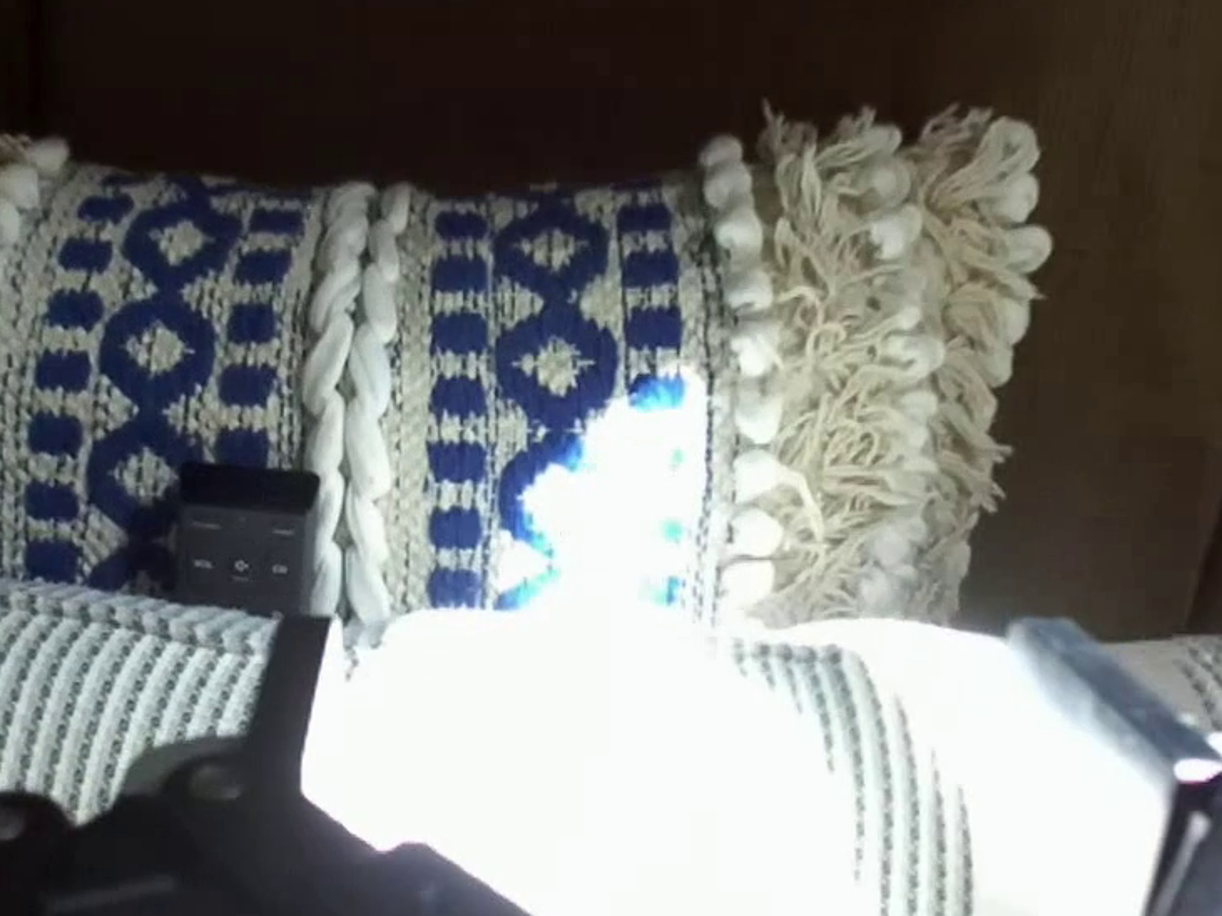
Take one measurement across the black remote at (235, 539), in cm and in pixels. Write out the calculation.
Actual size ~ 5.0 cm
Opposite edges: (164, 539), (316, 539)
Apparent size = 316 - 164 = 152 px
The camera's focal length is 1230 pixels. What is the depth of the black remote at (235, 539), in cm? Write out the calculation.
Distance = focal length * actual size / apparent size = 1230 * 5.0 / 152 = 40.5 cm
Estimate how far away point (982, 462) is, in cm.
44.2
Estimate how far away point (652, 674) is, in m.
0.317
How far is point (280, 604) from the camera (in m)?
0.405
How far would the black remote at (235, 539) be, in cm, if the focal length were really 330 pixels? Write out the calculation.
Distance = focal length * actual size / apparent size = 330 * 5.0 / 152 = 10.9 cm
